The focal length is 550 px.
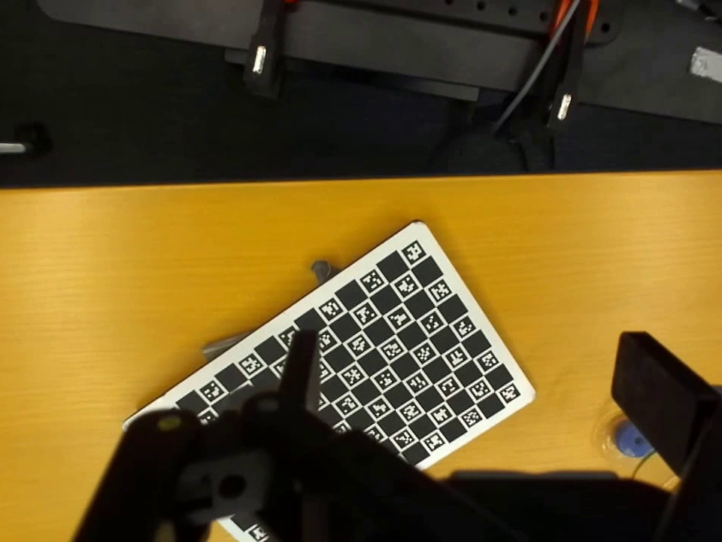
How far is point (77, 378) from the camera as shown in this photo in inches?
18.31

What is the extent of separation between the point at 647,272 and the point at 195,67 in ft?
3.886

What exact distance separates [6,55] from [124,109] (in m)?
0.293

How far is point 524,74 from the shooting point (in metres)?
0.448

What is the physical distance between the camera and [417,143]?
1405 millimetres

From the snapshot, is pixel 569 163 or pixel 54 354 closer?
pixel 54 354

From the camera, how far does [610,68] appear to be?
17.55 inches

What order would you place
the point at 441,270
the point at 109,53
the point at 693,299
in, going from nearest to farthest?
1. the point at 441,270
2. the point at 693,299
3. the point at 109,53

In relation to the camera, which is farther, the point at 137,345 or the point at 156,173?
the point at 156,173

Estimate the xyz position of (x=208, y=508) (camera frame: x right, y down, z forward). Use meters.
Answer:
(-0.031, 0.048, 0.111)

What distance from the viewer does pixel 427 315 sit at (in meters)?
0.451

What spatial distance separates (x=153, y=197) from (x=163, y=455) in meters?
0.367

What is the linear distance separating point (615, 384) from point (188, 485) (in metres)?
0.123

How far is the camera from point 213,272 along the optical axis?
1.469ft

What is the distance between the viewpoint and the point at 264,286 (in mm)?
453

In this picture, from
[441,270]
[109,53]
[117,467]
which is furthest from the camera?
[109,53]

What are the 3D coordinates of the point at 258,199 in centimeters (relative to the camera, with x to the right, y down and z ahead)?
(-8.1, -5.6, 43.5)

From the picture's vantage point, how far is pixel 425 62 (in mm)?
441

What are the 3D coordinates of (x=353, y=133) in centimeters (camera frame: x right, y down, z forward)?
(-1.8, -34.6, 139.1)

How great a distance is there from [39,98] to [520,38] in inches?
51.47

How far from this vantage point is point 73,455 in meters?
0.483

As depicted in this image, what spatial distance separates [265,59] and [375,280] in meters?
0.188
